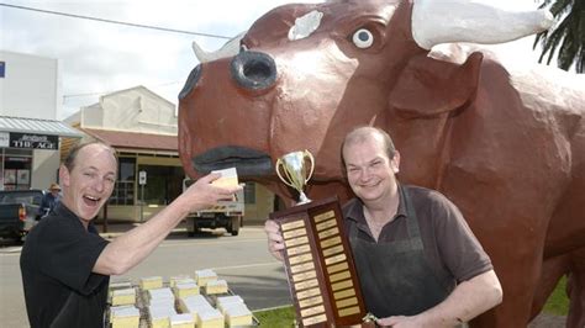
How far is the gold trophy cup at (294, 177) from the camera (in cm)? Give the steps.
Edges: (297, 150), (297, 204)
Real size ≈ 17.2 cm
Size in pixels = 204 - 150 = 54 px
Focal length ≈ 590 px
Distance = focal length * real size / size in pixels = 590 * 17.2 / 54 = 187.9 cm
